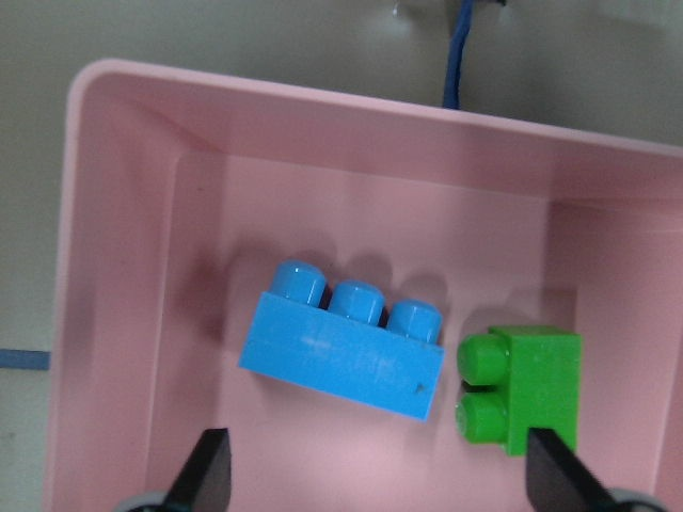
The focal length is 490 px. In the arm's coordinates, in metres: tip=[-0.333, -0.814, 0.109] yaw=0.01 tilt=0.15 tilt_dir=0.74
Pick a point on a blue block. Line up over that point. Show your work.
Blue block: at (333, 351)
Spot straight below the gripper: (353, 374)
Error right in the picture ≈ -0.010 m
Error up in the picture ≈ 0.011 m
Picture right, in the arm's axes = (cos(yaw), sin(yaw)) = (cos(0.01), sin(0.01)) = (1.000, 0.010)
Picture up, in the arm's axes = (-sin(yaw), cos(yaw)) = (-0.010, 1.000)
Move = error right * picture right + error up * picture up = -0.010 * (1.000, 0.010) + 0.011 * (-0.010, 1.000) = (-0.010, 0.011) m
New position = tip + move = (-0.333, -0.814) + (-0.010, 0.011) = (-0.343, -0.803) m
Length of the move = sqrt((-0.010)^2 + 0.011^2) = 0.015 m
Lined up before the move (within 0.02 m)? 0.015 < 0.02, so yes
